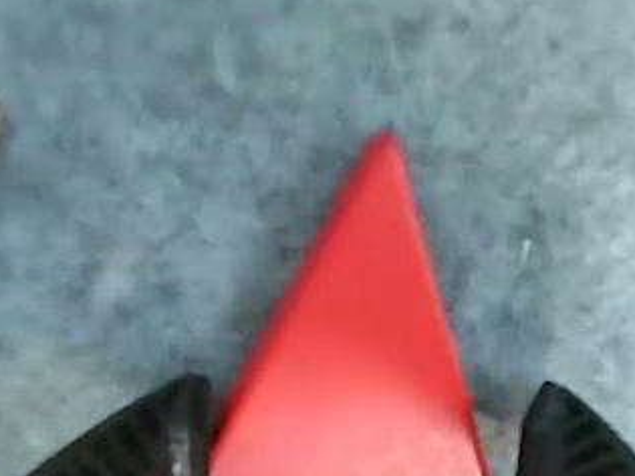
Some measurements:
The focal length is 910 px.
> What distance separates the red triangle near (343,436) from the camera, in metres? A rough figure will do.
0.12 metres
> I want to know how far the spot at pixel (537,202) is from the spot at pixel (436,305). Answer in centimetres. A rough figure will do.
2 centimetres
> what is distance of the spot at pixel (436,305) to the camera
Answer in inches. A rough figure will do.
4 inches
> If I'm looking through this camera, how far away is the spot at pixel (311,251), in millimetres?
117 millimetres
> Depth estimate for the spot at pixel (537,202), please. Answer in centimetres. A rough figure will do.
12 centimetres
